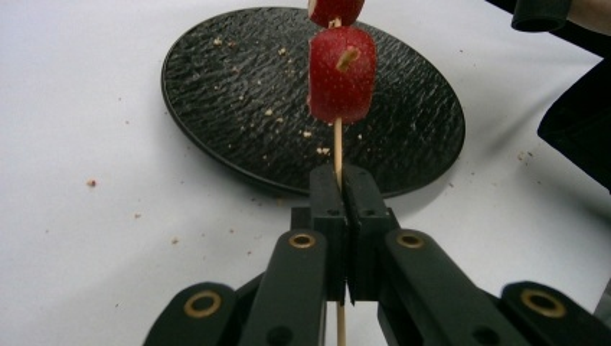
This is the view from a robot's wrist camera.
**Would a robot that picked up the strawberry at [342, 46] and carried it to the round black textured plate at [234, 74] need to move it farther from the camera or closer to the camera?**
farther

**Compared to the strawberry at [342, 46], is the round black textured plate at [234, 74] more to the left or to the right in this photo?**
left

**Considering only width, is the strawberry at [342, 46] too wide to pass between fingers opened to 3.1 cm? (Y/N)**
N

